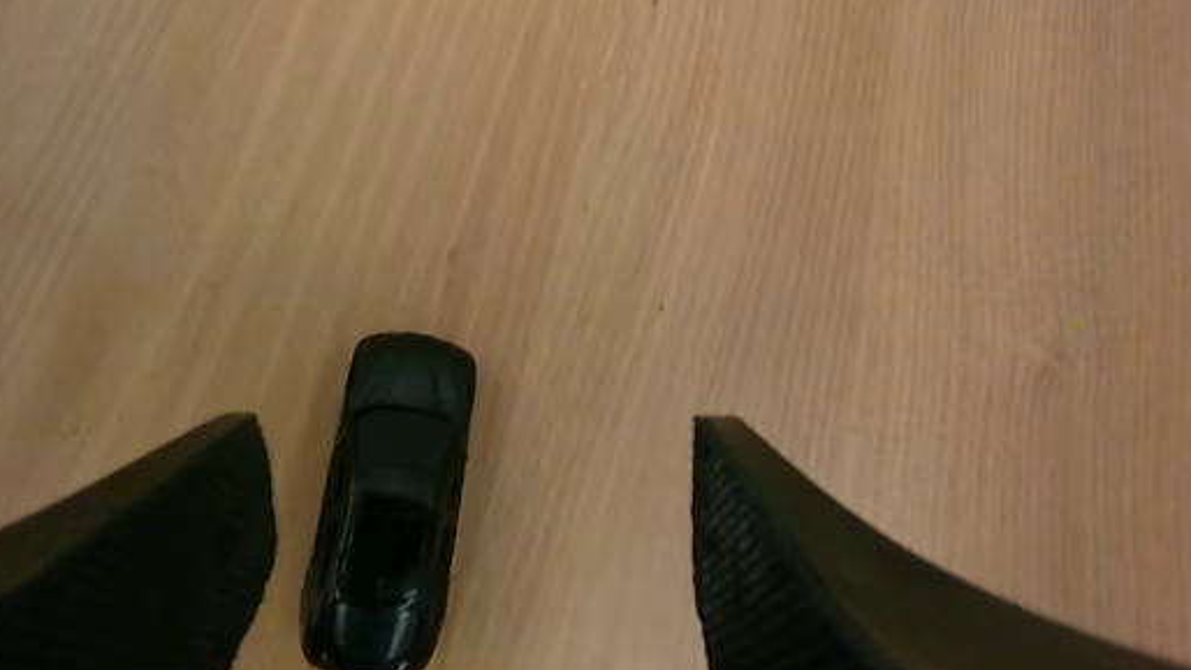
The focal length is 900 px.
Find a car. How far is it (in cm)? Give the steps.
Position in the image: (374, 606)
Edges: (324, 497), (457, 514)
Size in the image = √((457 − 324)² + (514 − 497)²) = 134 px
Real size ≈ 2.7 cm
Depth = focal length × real size / size in the image = 900 × 2.7 / 134 = 18.1 cm
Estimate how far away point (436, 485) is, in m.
0.179
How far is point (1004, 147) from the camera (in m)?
0.268
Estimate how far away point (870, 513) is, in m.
0.222
